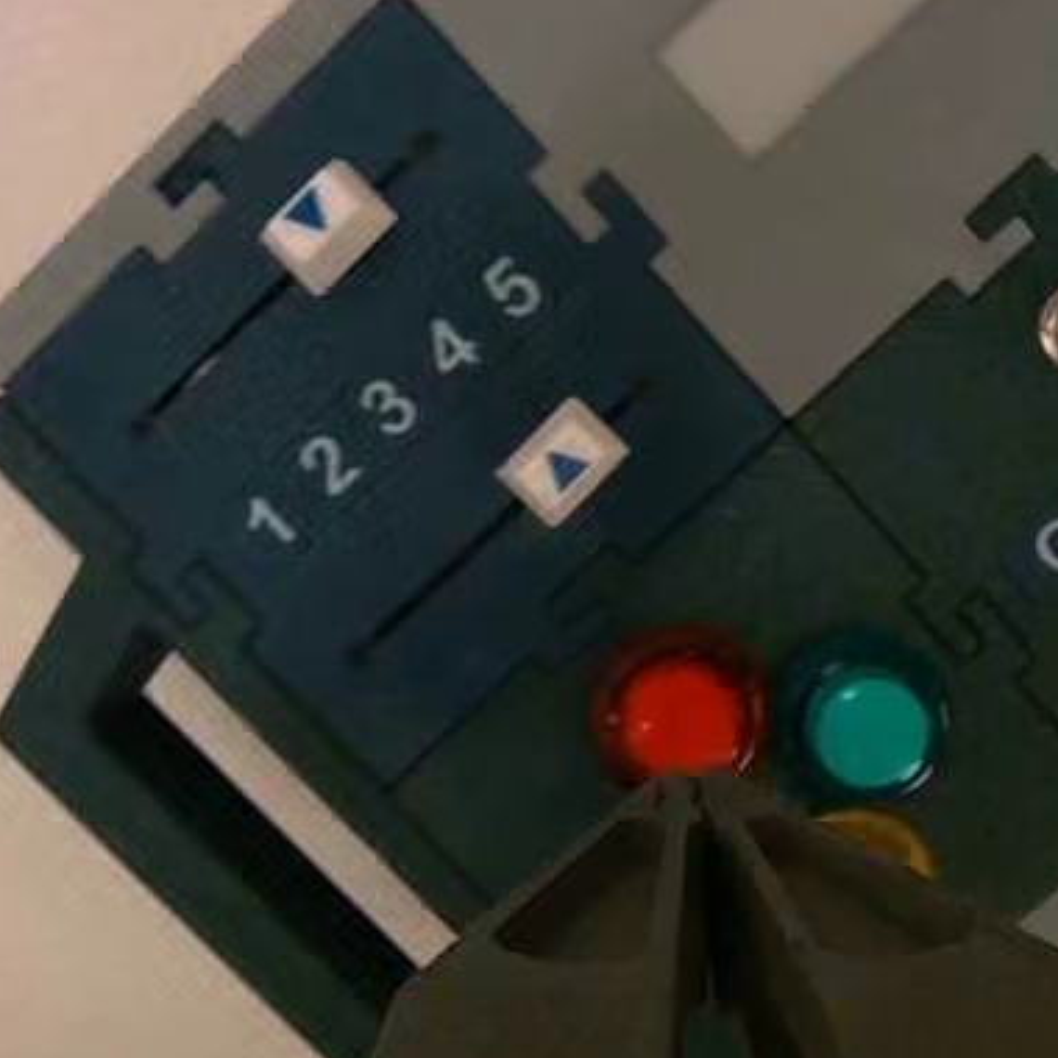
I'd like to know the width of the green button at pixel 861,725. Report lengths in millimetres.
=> 22
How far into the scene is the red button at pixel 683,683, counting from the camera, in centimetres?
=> 21.1
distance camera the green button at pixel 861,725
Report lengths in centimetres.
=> 21.1
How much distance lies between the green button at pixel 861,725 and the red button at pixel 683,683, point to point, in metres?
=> 0.032
